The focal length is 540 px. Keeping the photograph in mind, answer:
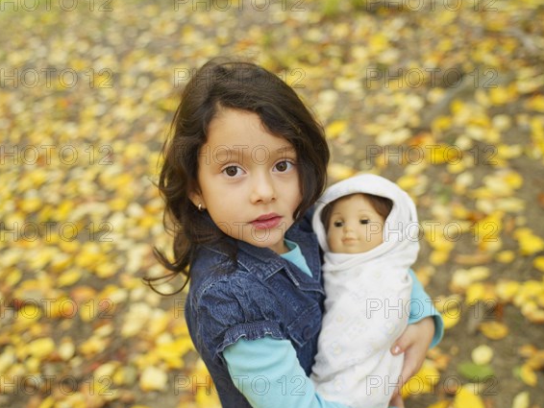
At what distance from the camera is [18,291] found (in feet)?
10.1

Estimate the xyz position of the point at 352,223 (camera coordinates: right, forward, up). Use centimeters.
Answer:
(22, 149, -5)

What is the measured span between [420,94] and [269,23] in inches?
78.5

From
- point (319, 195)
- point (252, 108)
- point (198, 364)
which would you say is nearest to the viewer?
point (252, 108)

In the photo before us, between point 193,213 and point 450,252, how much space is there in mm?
1736

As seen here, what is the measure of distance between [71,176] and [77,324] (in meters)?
1.52

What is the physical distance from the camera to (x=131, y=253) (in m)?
3.19

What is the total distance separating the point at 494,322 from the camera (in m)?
2.35

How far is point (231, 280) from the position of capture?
1194 mm

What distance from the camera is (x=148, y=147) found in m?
4.05

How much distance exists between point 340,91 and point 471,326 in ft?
7.17

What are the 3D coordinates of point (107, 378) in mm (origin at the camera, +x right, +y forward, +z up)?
(-768, 2490, -815)

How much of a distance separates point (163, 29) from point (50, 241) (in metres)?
3.03

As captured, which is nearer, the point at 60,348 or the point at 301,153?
the point at 301,153

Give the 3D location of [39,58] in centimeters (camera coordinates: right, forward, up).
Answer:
(-249, 573, 157)

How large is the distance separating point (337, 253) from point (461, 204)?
1.65 metres

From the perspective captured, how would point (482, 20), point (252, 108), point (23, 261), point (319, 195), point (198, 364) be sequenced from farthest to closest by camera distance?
point (482, 20), point (23, 261), point (198, 364), point (319, 195), point (252, 108)

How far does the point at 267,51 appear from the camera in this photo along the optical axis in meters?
4.55

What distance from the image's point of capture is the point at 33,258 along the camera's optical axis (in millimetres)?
3301

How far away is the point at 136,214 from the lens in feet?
11.4

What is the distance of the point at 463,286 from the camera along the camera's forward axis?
2.53m

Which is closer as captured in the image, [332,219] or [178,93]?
[332,219]
